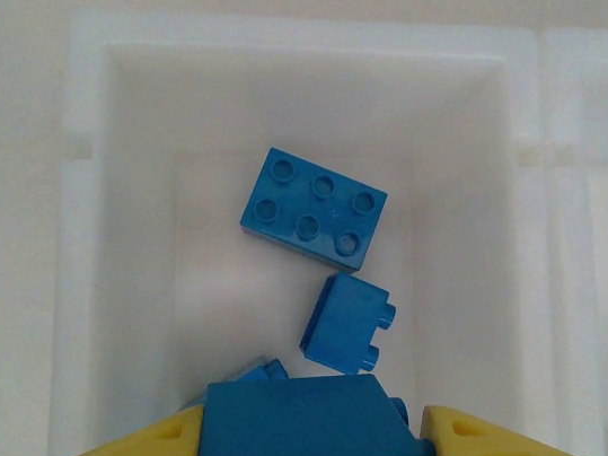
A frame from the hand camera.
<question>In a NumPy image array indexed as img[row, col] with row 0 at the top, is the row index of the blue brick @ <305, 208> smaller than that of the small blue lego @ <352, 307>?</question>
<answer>yes</answer>
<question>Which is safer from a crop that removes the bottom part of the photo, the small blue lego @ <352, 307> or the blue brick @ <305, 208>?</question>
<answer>the blue brick</answer>
